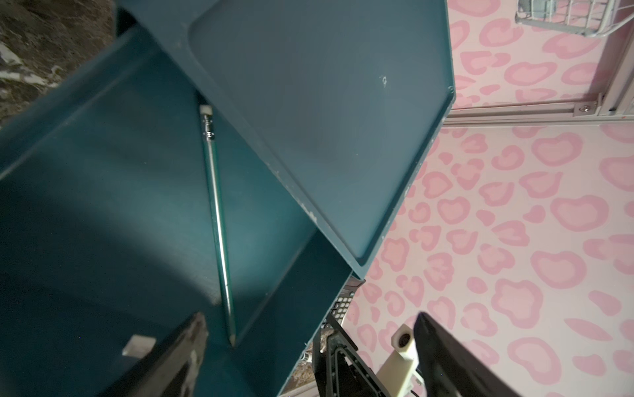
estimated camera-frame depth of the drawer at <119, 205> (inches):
4.9
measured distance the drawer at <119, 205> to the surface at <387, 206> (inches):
7.2
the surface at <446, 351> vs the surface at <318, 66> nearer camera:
surface at <446, 351>
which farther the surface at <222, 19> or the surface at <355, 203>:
surface at <355, 203>
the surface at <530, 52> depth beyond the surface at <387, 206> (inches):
8.0
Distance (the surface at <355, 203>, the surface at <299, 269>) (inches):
3.5
